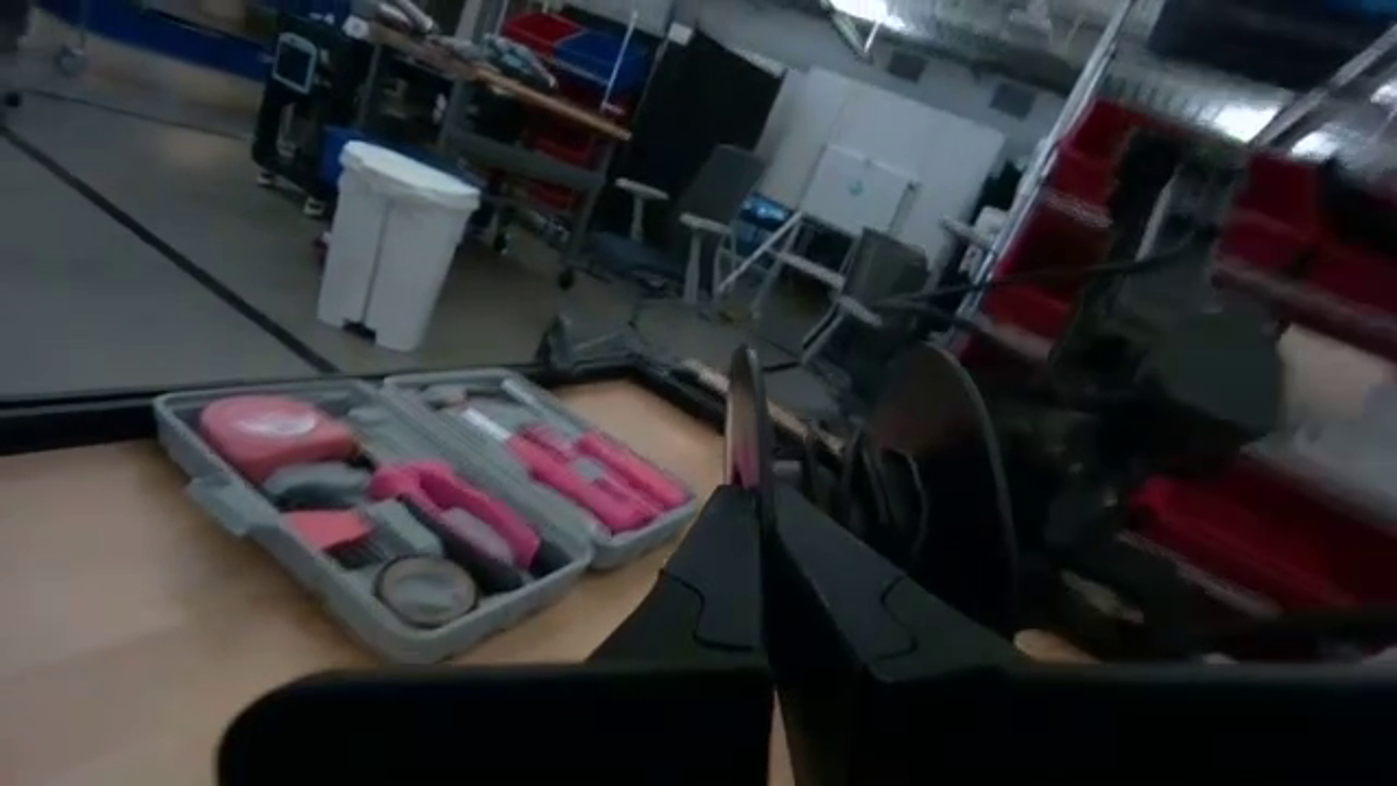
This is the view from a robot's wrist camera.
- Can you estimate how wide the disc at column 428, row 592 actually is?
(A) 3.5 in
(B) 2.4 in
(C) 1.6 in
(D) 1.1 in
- C
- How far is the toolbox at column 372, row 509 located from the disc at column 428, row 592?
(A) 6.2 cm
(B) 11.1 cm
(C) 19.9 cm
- A
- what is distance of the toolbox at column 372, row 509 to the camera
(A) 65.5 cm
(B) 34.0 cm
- B
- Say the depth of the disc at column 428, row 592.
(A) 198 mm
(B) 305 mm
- B
